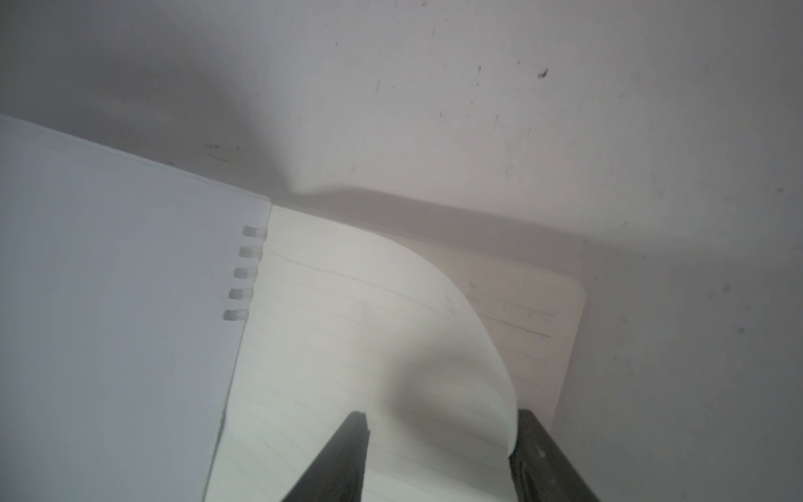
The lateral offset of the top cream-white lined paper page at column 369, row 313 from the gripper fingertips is 2.0 centimeters to the left.
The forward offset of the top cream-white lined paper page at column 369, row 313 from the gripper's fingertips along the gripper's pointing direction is 3.1 centimeters.
